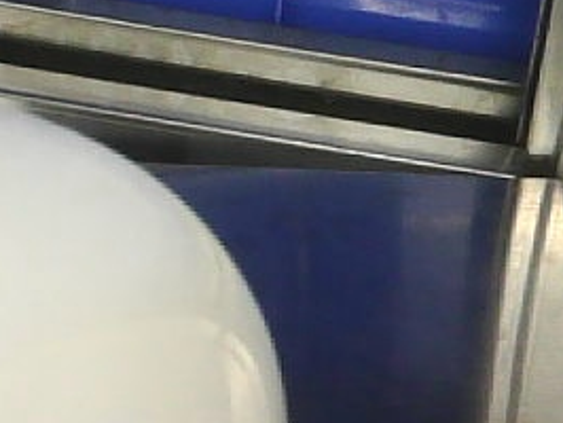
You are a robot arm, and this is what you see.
What depth would a depth sensor at the camera report for the point at (170, 81)? (Unit: millimeters) Answer: 571 mm
Estimate the distance that separates the point at (331, 85) and the point at (528, 7). (Unit: millimeters) Answer: 107 mm
Determine whether the point at (331, 85) is positioned at a distance of less than 1200 mm from the camera. Answer: yes
Determine the additional camera distance of the point at (318, 178) over the point at (111, 398). (Unit: millimeters) Answer: 454 mm
how far between the point at (111, 398) and the point at (240, 354)
(Unit: millimeters) Answer: 26 mm
Would you say the point at (528, 7) is behind the point at (240, 354), depth-wise, from the camera's view? Answer: yes
